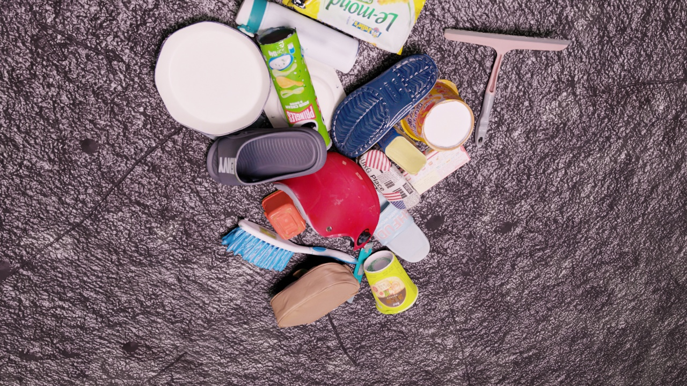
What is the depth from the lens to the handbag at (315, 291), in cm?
113.8
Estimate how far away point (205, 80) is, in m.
0.885
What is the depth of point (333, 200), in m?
0.927
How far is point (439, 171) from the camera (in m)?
1.093
